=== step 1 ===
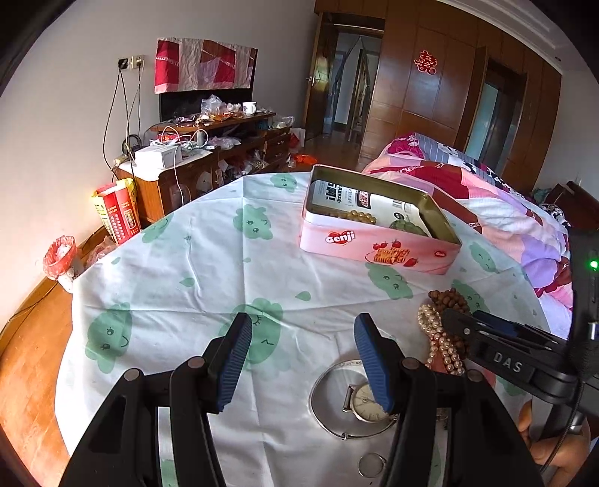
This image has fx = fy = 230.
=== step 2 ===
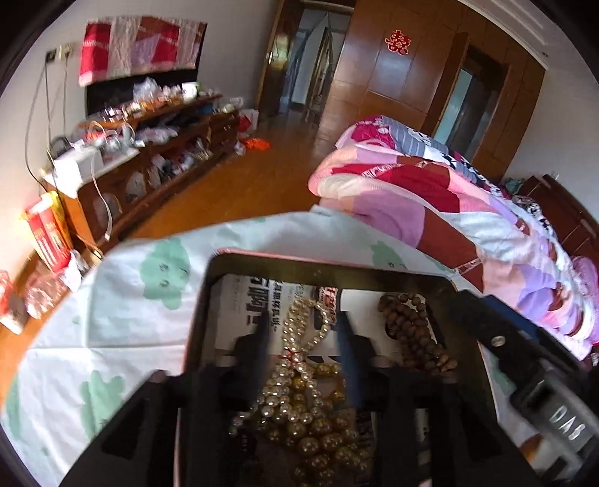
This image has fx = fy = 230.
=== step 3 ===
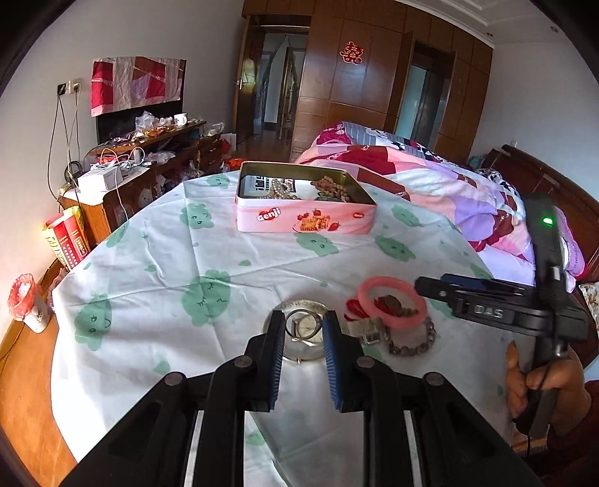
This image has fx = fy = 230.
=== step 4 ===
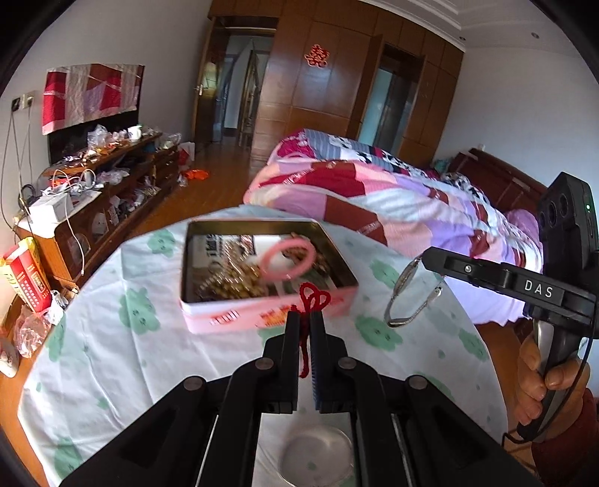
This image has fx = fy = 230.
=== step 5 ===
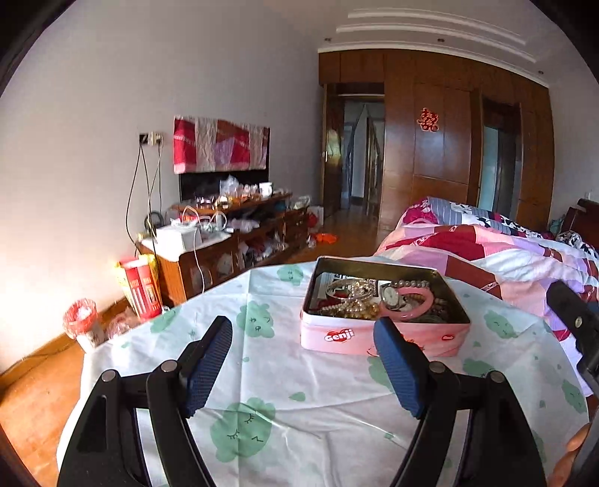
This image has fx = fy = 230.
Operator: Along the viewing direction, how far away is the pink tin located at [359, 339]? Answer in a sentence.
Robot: It's roughly 224 millimeters from the lens.
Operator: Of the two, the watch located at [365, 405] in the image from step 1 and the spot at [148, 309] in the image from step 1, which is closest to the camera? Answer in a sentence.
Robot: The nearer one is the watch located at [365, 405] in the image from step 1.
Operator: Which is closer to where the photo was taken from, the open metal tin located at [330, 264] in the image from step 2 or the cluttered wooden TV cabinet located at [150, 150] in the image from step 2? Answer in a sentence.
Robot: I'd say the open metal tin.
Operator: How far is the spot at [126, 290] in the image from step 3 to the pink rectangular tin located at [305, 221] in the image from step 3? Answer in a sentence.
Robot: I'd say 235 millimeters.
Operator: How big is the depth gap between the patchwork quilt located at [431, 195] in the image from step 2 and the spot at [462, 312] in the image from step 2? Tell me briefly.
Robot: Around 489 millimeters, I think.
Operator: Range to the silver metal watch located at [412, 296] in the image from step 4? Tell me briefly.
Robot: 326 millimeters or so.
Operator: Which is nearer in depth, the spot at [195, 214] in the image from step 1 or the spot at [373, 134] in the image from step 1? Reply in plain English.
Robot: Going with the spot at [195, 214] in the image from step 1.
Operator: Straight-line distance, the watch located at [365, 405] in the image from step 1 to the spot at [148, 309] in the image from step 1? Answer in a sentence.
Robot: It's about 183 millimeters.
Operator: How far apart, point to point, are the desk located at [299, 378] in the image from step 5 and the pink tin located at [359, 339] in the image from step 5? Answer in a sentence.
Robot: That's roughly 73 millimeters.
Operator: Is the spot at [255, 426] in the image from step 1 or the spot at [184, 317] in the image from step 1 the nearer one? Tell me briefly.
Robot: The spot at [255, 426] in the image from step 1.
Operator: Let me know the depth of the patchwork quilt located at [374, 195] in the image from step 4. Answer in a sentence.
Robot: It's about 776 millimeters away.
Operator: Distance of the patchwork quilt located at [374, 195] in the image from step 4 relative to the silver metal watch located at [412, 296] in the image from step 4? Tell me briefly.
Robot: Close to 540 millimeters.
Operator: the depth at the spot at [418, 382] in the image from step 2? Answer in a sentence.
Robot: The spot at [418, 382] in the image from step 2 sits about 70 millimeters away.
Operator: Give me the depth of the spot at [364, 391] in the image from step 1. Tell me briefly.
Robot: Approximately 137 millimeters.
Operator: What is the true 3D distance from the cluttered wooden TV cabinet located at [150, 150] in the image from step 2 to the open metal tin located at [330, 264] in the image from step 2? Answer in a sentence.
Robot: It's about 1142 millimeters.
